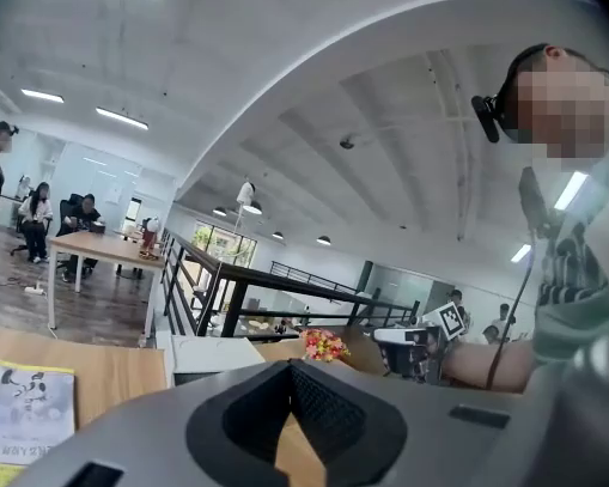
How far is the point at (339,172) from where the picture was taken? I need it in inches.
170.0 in.

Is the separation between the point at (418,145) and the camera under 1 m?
Nope.

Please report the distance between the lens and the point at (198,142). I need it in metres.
4.099 m.

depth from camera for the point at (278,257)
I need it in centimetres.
671.6 cm.

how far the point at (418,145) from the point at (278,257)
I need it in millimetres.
5437 mm.

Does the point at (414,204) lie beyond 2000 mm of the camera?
Yep.

